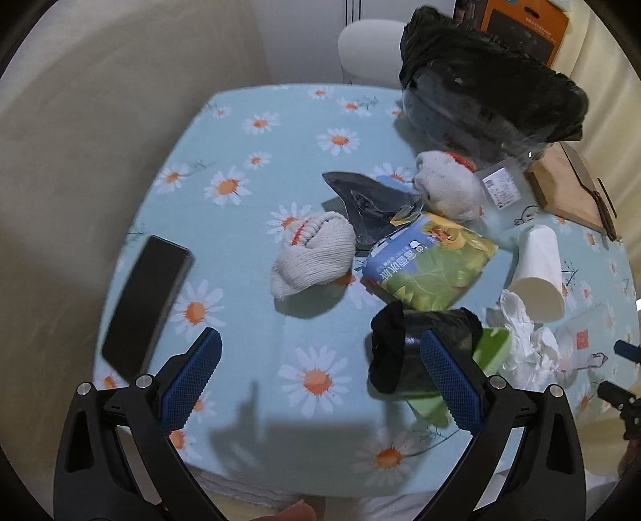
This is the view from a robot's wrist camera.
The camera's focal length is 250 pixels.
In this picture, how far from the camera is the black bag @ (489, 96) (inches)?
Estimated at 6.2 inches.
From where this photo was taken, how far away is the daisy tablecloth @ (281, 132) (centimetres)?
Estimated at 31.9 centimetres.
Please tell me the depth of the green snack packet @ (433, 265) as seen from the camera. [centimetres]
Its depth is about 18.9 centimetres.
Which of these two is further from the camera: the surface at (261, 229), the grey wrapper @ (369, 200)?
Looks like the surface at (261, 229).
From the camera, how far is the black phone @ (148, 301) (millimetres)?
Looks like 210 millimetres.
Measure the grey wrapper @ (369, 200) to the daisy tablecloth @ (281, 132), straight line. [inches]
I get 7.7 inches.
